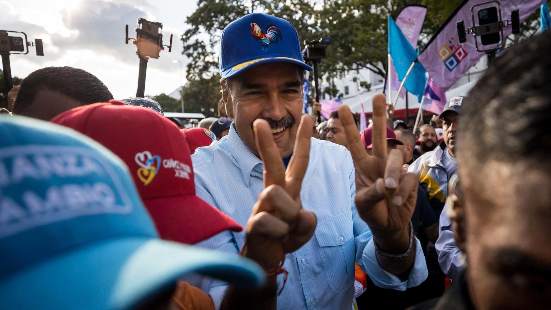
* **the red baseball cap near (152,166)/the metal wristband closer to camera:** The red baseball cap.
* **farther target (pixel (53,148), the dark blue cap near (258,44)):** The dark blue cap near (258,44).
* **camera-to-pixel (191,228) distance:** 78.9 centimeters.
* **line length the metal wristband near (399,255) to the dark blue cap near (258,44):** 47.5 centimeters.
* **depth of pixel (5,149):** 56.8 centimeters.
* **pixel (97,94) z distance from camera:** 107.6 centimeters.
